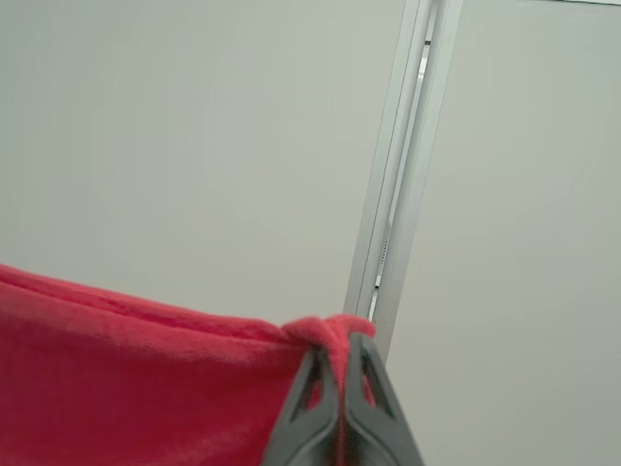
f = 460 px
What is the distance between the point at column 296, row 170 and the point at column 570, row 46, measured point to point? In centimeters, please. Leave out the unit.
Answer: 40.9
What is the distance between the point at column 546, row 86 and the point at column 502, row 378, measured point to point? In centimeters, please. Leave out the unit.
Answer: 39.9
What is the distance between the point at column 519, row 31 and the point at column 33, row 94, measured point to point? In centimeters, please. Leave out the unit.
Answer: 78.9
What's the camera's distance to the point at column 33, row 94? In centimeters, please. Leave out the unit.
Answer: 85.3
